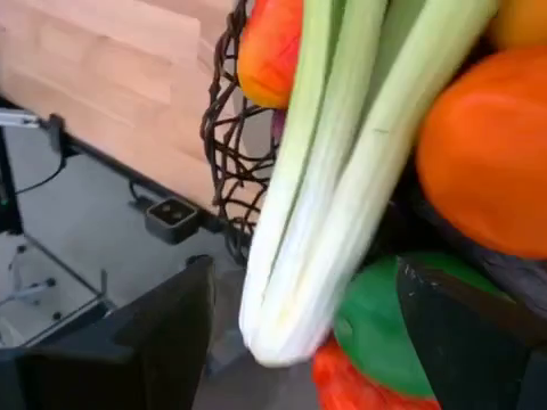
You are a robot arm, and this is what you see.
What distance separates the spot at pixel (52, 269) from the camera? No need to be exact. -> I'd say 107 inches.
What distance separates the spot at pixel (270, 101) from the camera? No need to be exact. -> I'd say 8 inches.
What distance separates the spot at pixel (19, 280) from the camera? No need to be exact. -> I'd say 119 inches.
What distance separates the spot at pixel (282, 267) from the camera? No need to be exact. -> I'd say 7 inches.
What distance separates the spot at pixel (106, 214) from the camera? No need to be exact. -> I'd say 82 inches.
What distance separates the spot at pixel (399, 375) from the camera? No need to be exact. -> I'd say 6 inches.
